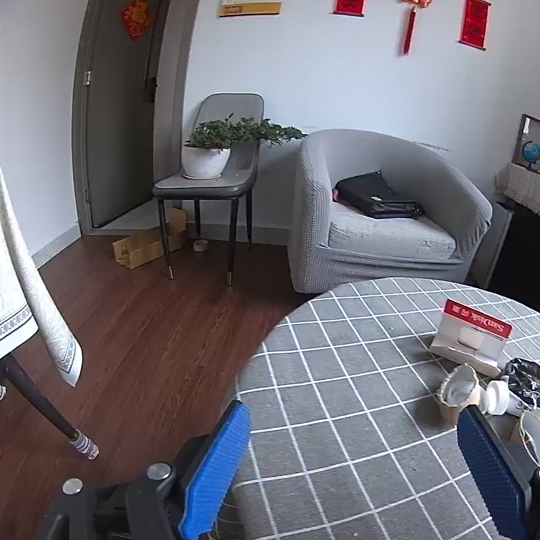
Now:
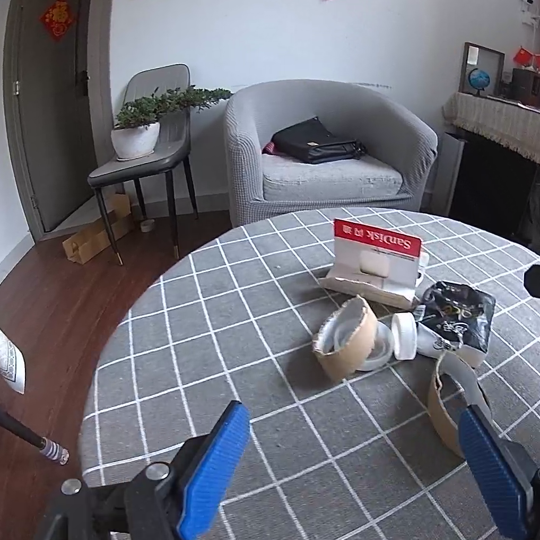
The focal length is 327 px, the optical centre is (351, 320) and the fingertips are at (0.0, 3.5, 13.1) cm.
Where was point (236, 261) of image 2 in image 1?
[354, 316]
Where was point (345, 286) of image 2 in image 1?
[452, 354]
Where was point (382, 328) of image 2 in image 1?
[481, 390]
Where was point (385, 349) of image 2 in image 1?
[482, 406]
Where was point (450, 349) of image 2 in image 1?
[527, 410]
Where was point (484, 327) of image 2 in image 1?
out of view
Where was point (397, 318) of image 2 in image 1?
[495, 384]
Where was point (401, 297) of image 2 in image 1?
[492, 368]
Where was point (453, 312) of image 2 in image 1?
[528, 383]
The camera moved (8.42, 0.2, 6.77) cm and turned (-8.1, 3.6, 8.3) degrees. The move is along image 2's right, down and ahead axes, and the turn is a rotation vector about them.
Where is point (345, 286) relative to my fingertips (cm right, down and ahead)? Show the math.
In image 1: (452, 354)
Lens distortion: small
Without the rotation = (452, 354) rotated by (8.1, -3.6, -8.3) degrees = (430, 294)
Parallax in x = 430 - 345 = 85 px
Pixels from centre = 430 - 351 = 79 px
Depth = (focal length × move right - pixels from centre × move ahead) / parallax = (327 × 8.42 - 79 × 6.77) / 85 = (2753.34 - 534.83) / 85 = 2218.51 / 85 = 26.1 cm
Right of the camera = (x - centre x) × depth / focal length = (345 - 351) × 26.1 / 327 = -0.5 cm
Down from the camera = (y - centre y) × depth / focal length = (286 - 320) × 26.1 / 327 = -2.7 cm
Offset = (right, down, depth) - fingertips = (-0.5, -2.7, 26.1) - (0.0, 3.5, 13.1) = (-0.5, -6.2, 13.0) cm
Would the fingertips close on that exact spot? no
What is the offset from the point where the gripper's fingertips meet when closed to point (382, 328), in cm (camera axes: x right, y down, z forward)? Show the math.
In image 1: (481, 390)
Lens distortion: too large to triangulate
Depth ≈ 22.3 cm
Right of the camera = (x - centre x) × depth / focal length = (382 - 351) × 22.3 / 327 = 2.1 cm
Down from the camera = (y - centre y) × depth / focal length = (328 - 320) × 22.3 / 327 = 0.5 cm
Offset = (right, down, depth) - fingertips = (2.1, 0.5, 22.3) - (0.0, 3.5, 13.1) = (2.1, -3.0, 9.2) cm
Would the fingertips close on that exact spot? no
